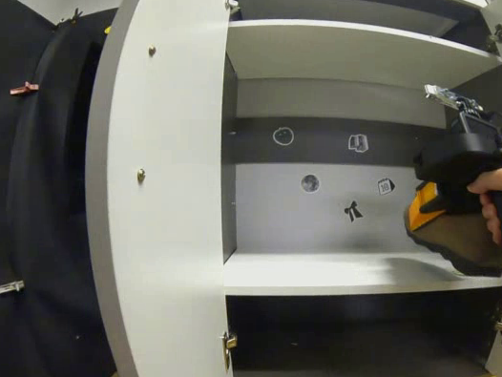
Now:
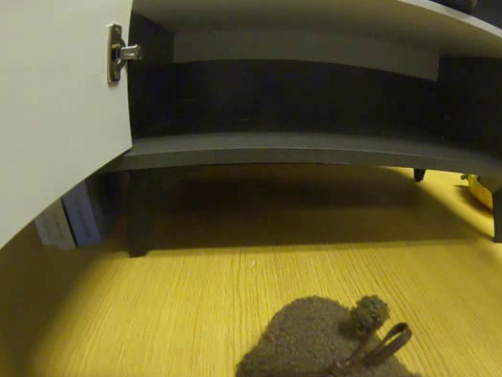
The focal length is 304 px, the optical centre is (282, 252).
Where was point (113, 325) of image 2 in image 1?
out of view
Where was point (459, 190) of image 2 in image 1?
hidden
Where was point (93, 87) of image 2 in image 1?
[218, 372]
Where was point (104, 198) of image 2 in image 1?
out of view
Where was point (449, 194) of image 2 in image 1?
hidden
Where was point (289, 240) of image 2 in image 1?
out of view
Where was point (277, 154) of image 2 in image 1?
out of view
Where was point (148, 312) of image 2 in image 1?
out of view
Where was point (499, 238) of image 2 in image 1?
out of view
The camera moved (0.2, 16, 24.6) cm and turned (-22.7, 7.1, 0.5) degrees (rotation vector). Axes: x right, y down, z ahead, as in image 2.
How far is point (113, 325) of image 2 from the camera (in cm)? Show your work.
Match in image 1: out of view, so can't triangulate
Depth ≈ 22.2 cm
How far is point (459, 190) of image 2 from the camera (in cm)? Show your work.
Match in image 1: hidden, so can't triangulate
Depth ≈ 51.6 cm
